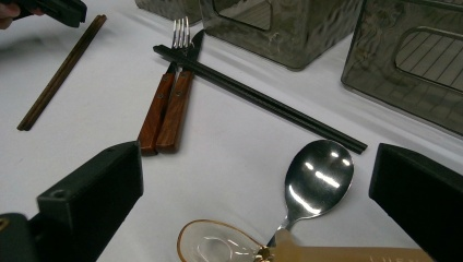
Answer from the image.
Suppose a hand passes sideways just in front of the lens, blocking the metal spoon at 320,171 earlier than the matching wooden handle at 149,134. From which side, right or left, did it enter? right
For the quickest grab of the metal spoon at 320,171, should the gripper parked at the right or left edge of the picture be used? right
